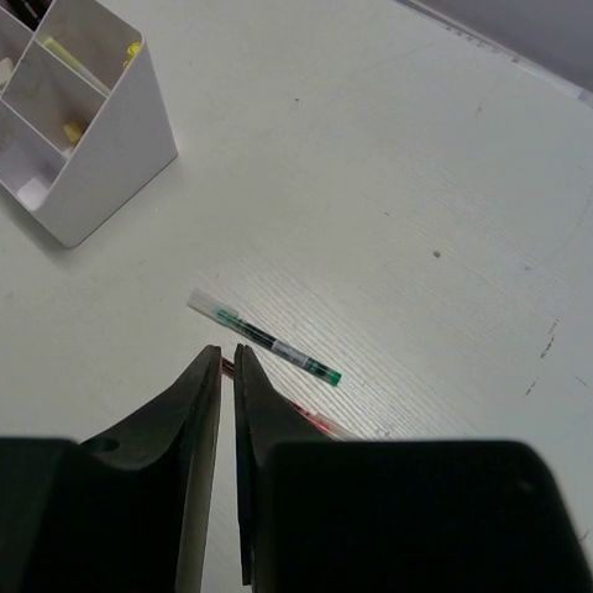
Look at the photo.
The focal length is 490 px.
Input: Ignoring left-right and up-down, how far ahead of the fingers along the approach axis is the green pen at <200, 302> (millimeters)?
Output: 178 mm
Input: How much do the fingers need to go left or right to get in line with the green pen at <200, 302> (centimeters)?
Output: 3.5 cm to the left
